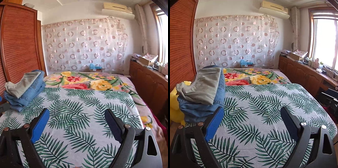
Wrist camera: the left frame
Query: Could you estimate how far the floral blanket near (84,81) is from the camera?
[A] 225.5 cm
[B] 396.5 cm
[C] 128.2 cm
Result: [C] 128.2 cm
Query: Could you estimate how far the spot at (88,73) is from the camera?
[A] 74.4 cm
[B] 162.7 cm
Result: [B] 162.7 cm
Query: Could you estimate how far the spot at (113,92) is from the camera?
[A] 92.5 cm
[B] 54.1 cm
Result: [B] 54.1 cm
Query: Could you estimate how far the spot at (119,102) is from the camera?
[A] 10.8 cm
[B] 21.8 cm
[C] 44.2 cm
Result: [C] 44.2 cm
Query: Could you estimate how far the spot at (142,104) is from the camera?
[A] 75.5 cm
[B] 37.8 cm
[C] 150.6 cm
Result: [A] 75.5 cm
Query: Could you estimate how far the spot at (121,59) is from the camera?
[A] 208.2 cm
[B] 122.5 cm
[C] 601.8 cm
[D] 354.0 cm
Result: [A] 208.2 cm
